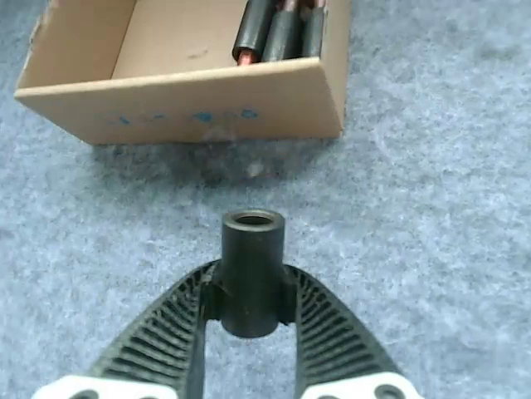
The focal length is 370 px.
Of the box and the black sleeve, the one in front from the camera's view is the black sleeve.
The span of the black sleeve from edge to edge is 21mm.
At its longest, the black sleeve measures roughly 37mm.
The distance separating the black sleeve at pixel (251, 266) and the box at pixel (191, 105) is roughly 89mm.
